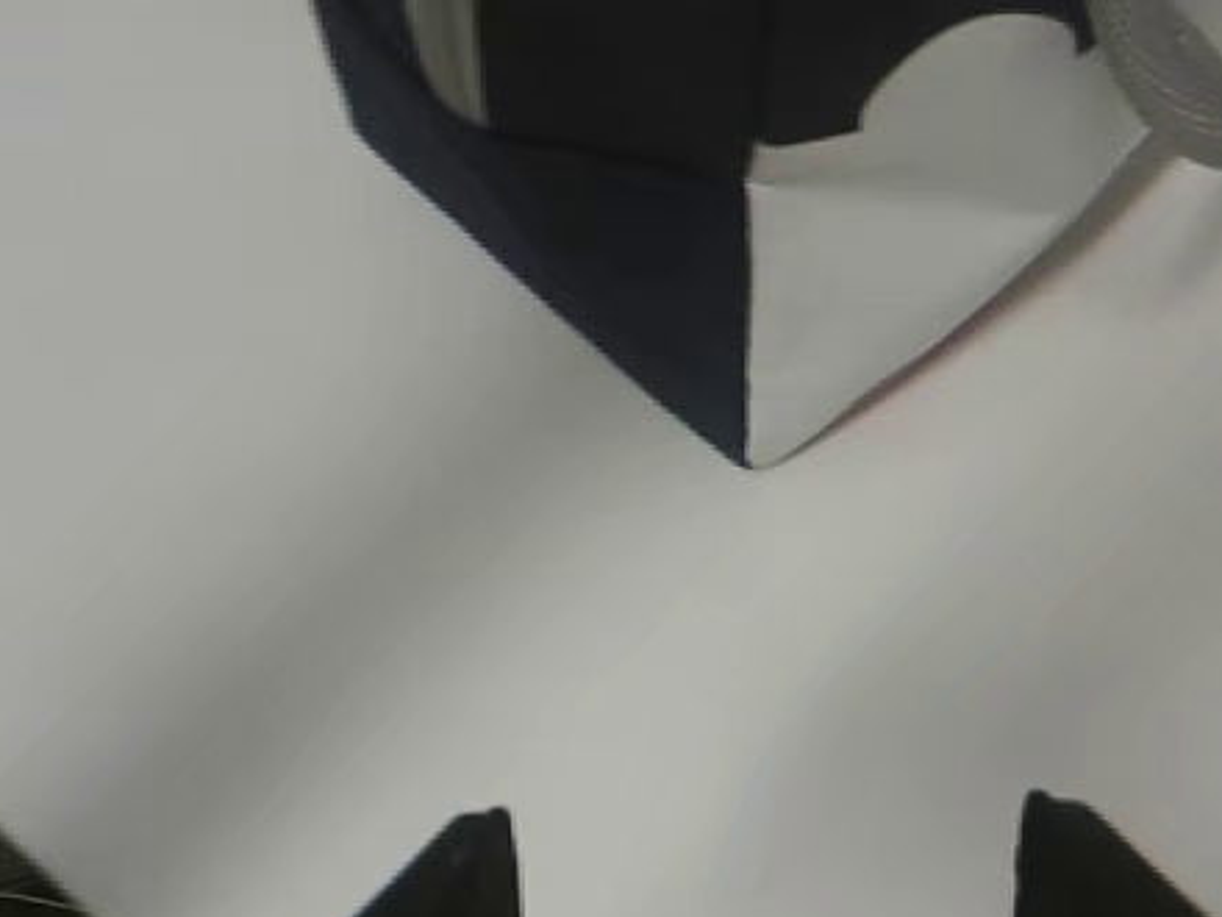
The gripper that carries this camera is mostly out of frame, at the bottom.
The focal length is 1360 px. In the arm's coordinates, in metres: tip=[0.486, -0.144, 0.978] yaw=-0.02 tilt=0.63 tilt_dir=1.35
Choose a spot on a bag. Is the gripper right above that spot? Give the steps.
Bag: at (765, 195)
Spot straight below the gripper: (626, 887)
Error right in the picture ≈ 0.016 m
Error up in the picture ≈ 0.120 m
Picture right, in the arm's axes = (cos(yaw), sin(yaw)) = (cos(-0.02), sin(-0.02)) = (1.000, -0.020)
Picture up, in the arm's axes = (-sin(yaw), cos(yaw)) = (0.020, 1.000)
Move = error right × picture right + error up × picture up = 0.016 × (1.000, -0.020) + 0.120 × (0.020, 1.000) = (0.018, 0.120) m
New position = tip + move = (0.486, -0.144) + (0.018, 0.120) = (0.504, -0.024) m
Length of the move = √(0.018² + 0.120²) = 0.121 m
Lined up (within 0.02 m)? 0.121 ≥ 0.02, so no
